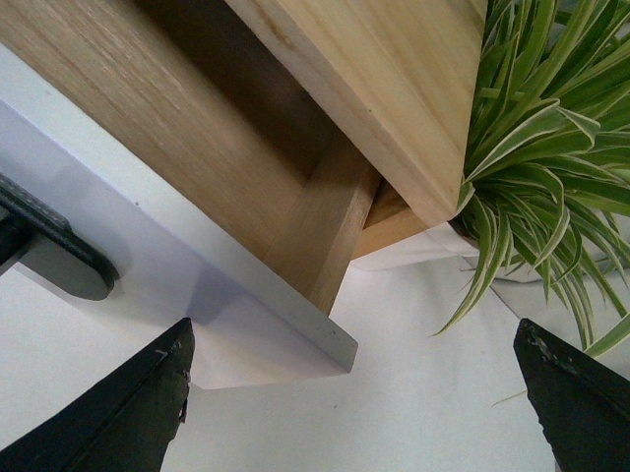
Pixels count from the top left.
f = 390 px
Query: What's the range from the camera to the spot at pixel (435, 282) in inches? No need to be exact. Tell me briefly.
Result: The z-distance from the camera to the spot at pixel (435, 282) is 20 in.
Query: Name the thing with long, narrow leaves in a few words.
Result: A green and white striped plant
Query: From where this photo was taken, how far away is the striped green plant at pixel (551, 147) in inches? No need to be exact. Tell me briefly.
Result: The striped green plant at pixel (551, 147) is at a depth of 9 in.
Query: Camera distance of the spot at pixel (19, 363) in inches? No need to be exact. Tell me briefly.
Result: The spot at pixel (19, 363) lies at roughly 8 in from the camera.
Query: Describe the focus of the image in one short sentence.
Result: The image is mostly in focus, with slight softness in places.
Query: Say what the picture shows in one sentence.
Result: A tilted close-up shows an open wooden drawer with a white front and a black handle, beside a leafy striped plant, with dark gripper fingers at the bottom edges.
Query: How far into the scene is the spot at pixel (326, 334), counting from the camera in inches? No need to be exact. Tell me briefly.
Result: From where the picture was taken, the spot at pixel (326, 334) is about 4 in away.
